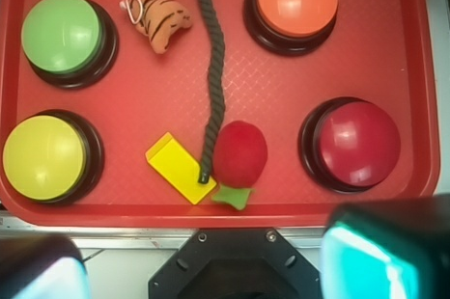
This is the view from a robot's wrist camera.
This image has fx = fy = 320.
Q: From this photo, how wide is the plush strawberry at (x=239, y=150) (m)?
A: About 0.04 m
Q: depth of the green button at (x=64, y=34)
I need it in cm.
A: About 27 cm
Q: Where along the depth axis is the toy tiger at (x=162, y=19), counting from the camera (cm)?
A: About 26 cm
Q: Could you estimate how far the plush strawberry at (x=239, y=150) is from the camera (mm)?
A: About 252 mm
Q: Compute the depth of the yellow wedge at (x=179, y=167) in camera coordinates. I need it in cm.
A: About 28 cm
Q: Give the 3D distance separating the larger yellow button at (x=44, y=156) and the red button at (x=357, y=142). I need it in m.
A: About 0.25 m
